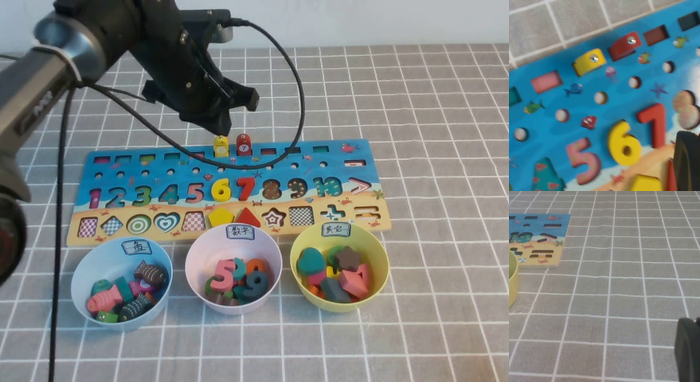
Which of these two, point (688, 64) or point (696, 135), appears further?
point (688, 64)

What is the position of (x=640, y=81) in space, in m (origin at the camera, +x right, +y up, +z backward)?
(0.035, 0.013, -0.235)

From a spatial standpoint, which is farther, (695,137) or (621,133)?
(621,133)

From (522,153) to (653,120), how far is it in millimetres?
123

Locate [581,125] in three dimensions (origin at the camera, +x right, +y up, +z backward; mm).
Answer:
(-21, -28, -223)

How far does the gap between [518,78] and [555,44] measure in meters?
0.046

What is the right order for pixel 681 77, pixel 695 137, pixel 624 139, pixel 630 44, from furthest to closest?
pixel 681 77
pixel 624 139
pixel 630 44
pixel 695 137

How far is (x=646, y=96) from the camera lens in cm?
23.5

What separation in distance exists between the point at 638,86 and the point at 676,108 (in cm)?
4.5

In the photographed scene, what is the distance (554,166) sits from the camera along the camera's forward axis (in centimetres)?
21.8

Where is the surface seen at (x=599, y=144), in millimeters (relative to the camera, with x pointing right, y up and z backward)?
(-5, -46, -226)

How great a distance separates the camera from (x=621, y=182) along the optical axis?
0.750ft

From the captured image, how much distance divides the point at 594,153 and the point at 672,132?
0.262 ft

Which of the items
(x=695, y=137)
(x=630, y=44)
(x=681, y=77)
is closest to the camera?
(x=695, y=137)

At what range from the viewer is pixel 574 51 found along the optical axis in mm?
221

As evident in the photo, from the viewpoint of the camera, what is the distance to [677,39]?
245 mm

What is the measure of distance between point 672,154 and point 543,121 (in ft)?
0.423

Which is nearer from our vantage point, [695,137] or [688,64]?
[695,137]

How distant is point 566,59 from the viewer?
0.721 feet

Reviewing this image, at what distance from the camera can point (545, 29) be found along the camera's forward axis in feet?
0.736

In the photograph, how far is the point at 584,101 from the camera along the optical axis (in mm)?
224

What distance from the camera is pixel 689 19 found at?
9.78 inches
